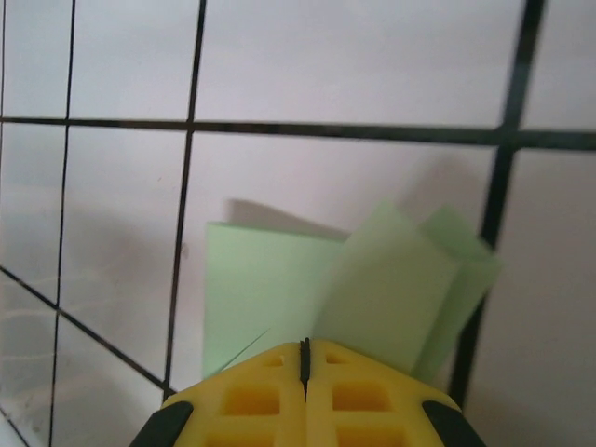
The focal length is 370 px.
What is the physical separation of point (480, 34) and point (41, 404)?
0.902 feet

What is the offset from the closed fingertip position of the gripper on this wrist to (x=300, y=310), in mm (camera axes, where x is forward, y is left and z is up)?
(2, 1, 13)

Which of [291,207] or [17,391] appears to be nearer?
[291,207]

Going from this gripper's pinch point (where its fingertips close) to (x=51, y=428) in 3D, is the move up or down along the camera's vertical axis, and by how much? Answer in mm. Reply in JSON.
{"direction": "down", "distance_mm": 80}

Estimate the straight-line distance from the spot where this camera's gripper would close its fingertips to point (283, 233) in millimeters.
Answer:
35

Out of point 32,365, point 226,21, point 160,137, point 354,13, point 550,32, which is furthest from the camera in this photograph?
point 32,365

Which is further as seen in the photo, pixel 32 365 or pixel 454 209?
pixel 32 365

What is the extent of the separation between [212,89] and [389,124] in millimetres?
65

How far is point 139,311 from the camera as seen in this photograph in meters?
0.151

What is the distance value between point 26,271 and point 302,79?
0.218 meters

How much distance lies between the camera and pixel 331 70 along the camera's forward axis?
0.095 m

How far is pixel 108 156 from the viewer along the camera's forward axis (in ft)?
0.534

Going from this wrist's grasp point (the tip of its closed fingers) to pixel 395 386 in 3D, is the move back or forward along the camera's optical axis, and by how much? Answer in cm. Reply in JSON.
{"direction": "back", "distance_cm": 2.5}

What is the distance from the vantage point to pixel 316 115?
0.099 meters

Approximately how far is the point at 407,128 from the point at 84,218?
0.524 ft

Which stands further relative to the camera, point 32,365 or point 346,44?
point 32,365

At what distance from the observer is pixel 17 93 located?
22.5 centimetres

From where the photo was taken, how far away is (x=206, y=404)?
0.208 feet

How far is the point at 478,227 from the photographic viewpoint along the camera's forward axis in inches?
3.00

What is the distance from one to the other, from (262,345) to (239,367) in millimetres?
30

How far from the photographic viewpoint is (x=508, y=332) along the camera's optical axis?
73 mm

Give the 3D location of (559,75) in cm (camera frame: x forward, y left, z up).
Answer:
(6.8, -4.9, 2.8)

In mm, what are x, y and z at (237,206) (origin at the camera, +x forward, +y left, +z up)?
(117, 19, 7)

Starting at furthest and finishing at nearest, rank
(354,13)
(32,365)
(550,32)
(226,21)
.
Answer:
(32,365) > (226,21) > (354,13) > (550,32)

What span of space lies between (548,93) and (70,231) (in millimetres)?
204

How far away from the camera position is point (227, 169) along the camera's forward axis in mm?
119

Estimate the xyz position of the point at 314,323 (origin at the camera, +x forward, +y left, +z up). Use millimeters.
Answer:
(93, -4, -24)
